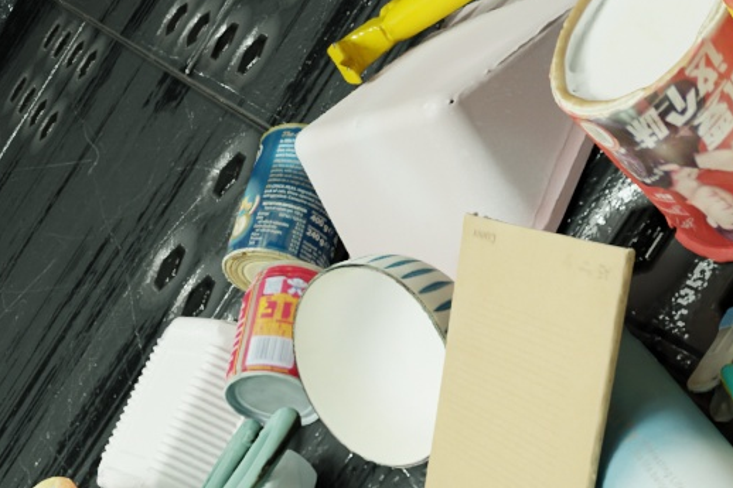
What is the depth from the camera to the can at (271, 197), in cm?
92.5
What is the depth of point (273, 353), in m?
0.819
